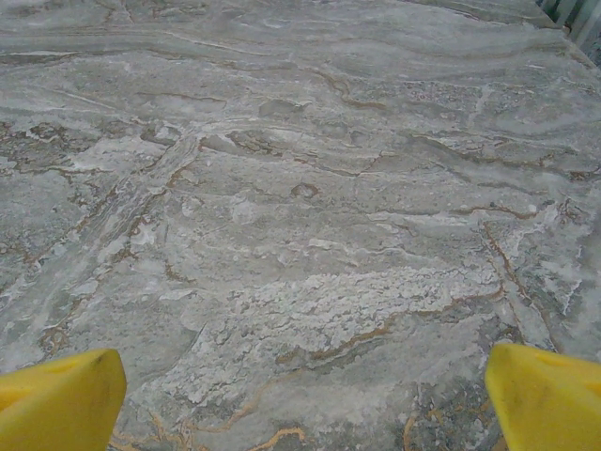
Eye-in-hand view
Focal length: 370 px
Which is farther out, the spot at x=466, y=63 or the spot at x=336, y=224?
The farther one is the spot at x=466, y=63.

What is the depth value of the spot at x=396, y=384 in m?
It's 0.143 meters away.

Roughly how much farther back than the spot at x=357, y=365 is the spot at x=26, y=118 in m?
0.098 meters, approximately.

